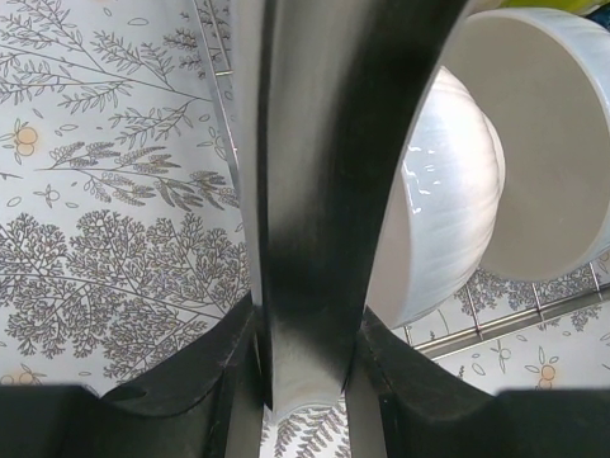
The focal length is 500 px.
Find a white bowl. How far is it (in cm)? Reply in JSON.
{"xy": [567, 95], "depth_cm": 17.3}
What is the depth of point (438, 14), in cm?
5.7
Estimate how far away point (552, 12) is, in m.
0.182
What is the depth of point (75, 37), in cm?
28.5
